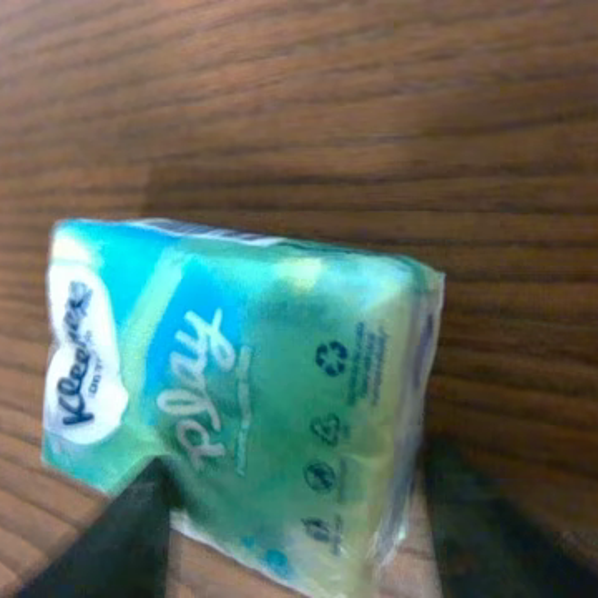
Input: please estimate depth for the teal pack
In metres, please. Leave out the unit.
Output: 0.08
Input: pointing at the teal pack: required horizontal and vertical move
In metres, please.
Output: 0.01 left, 0.03 up
